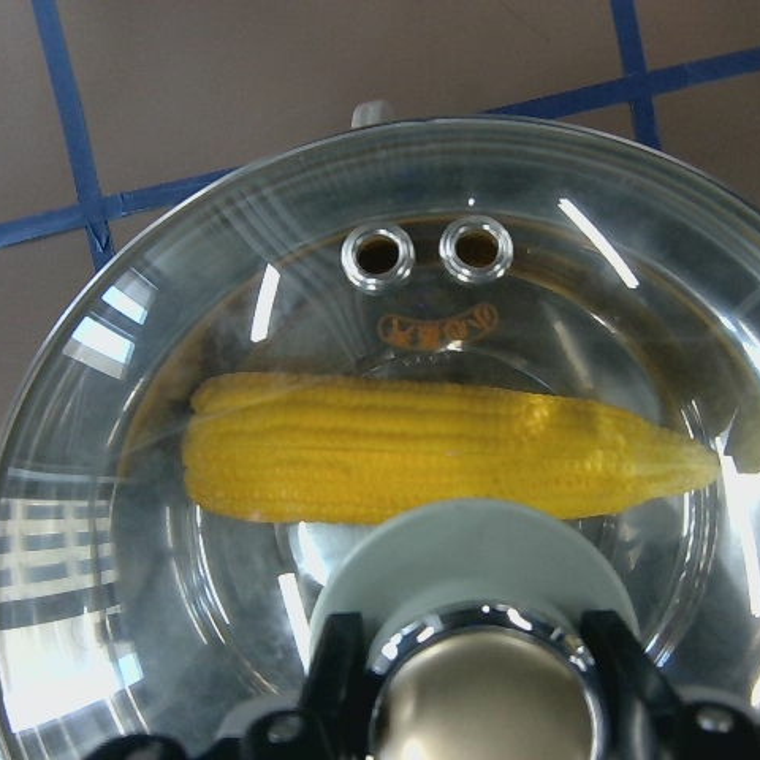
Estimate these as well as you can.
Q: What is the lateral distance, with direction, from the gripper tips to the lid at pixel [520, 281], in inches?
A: right 0.8
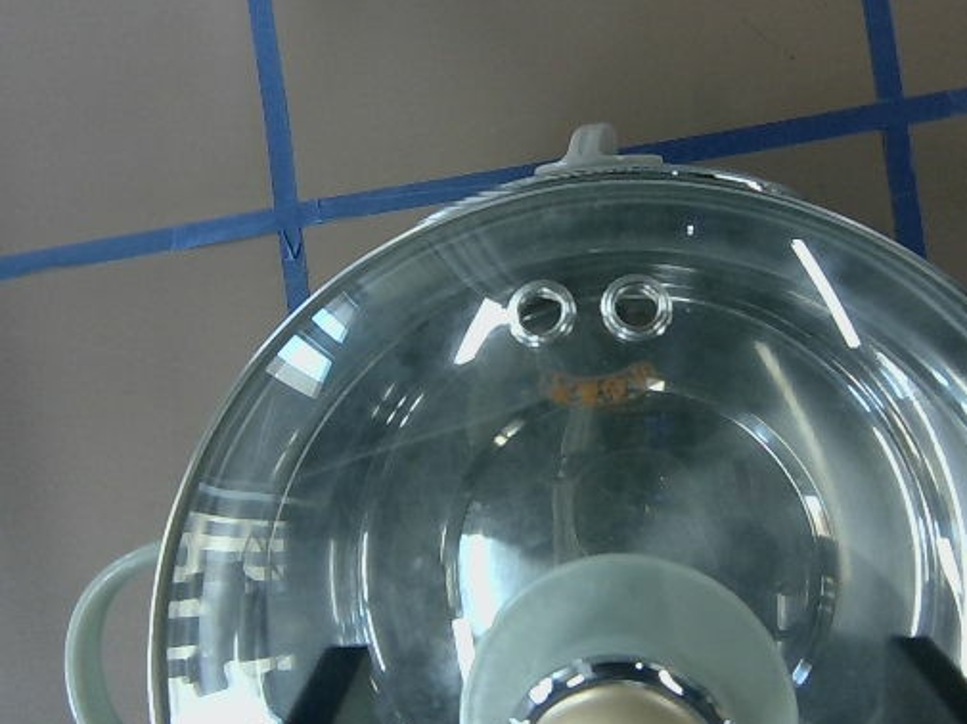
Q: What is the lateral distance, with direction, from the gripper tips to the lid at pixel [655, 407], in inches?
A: right 0.6
